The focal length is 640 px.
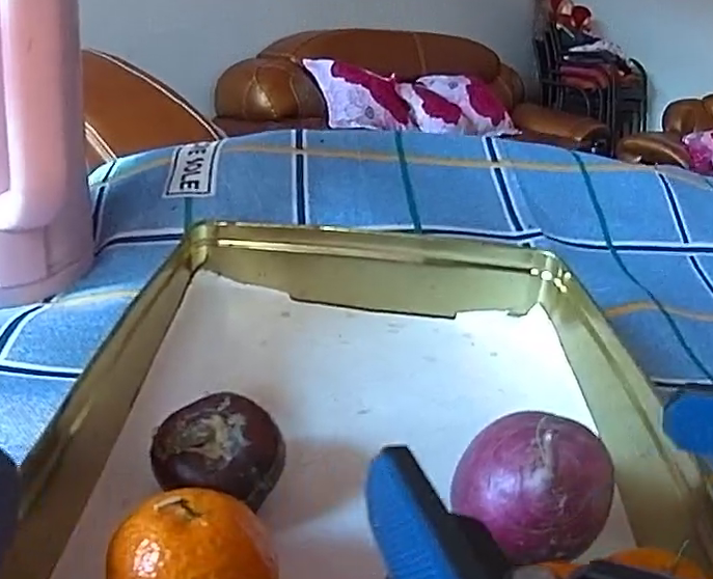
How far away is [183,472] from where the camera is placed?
7.34 inches

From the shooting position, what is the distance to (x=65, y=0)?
246 millimetres

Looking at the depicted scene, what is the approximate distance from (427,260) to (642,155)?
133.17 inches

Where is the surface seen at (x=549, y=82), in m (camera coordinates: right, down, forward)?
(1.361, -1.356, 4.003)

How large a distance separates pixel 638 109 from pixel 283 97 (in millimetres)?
2726

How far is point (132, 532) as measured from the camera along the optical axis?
14.2 cm

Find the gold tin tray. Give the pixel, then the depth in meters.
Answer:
[354,250], 0.333 meters

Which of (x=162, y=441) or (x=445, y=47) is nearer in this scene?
(x=162, y=441)

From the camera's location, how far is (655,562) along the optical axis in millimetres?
146

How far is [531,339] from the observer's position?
0.332 metres

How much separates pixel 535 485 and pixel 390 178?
320mm

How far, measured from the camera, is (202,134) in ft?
4.140

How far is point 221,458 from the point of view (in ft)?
0.624

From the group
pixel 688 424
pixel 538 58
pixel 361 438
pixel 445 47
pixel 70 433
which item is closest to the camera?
pixel 688 424

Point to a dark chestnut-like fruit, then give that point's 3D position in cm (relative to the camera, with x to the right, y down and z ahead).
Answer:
(219,452), at (-4.2, 5.1, 19.1)

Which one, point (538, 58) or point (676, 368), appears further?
point (538, 58)

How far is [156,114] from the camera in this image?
4.065 ft

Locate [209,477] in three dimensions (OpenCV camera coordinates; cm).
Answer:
(-4.4, 5.8, 18.5)

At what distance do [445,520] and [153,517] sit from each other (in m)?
0.082
